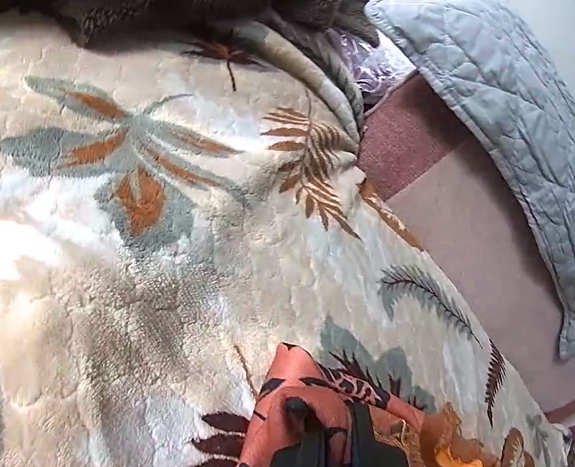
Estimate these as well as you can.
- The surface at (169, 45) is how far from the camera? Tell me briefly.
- Its depth is about 29 cm.
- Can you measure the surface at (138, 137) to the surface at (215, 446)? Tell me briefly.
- Approximately 18 cm.
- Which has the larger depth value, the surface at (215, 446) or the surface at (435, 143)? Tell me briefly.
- It's the surface at (435, 143).
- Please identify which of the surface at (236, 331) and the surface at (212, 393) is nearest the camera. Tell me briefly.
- Closer: the surface at (212, 393)
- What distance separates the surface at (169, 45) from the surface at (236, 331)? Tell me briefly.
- Best guess: 25 cm.
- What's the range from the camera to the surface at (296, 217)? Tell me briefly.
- Looks like 30 cm.
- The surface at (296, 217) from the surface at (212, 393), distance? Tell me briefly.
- About 17 cm.
